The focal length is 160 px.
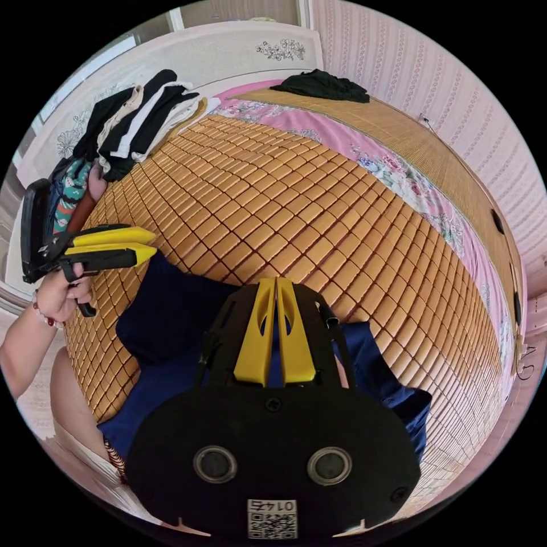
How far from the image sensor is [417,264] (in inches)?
7.27

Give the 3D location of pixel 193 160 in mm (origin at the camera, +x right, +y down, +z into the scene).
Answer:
(-172, -253, 260)

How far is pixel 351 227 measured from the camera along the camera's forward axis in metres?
0.20

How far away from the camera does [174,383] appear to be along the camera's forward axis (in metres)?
0.15

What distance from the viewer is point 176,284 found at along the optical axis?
0.18 meters

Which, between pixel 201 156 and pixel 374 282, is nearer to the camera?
pixel 374 282

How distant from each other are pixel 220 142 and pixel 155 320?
0.38 m

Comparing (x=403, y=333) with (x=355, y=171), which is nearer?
(x=403, y=333)

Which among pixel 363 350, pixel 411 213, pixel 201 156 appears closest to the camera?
pixel 363 350

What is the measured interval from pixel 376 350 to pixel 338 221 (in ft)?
0.57

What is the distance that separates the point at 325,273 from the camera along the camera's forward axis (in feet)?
0.61

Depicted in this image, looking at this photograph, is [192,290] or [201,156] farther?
[201,156]

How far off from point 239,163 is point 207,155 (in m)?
0.10

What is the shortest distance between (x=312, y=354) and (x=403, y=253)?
0.23m

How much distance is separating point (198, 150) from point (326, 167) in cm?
28.6

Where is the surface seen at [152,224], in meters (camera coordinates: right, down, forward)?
(-0.207, -0.094, 0.218)

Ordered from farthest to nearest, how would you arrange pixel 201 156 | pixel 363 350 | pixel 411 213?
pixel 201 156
pixel 411 213
pixel 363 350

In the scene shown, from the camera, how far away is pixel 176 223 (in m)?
0.21

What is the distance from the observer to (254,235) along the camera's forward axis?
19.9 centimetres

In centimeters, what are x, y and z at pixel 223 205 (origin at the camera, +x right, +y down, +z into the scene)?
(-7.6, -10.9, 21.7)

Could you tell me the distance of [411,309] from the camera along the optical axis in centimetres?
16.8

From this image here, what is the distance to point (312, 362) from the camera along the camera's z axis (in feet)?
0.20
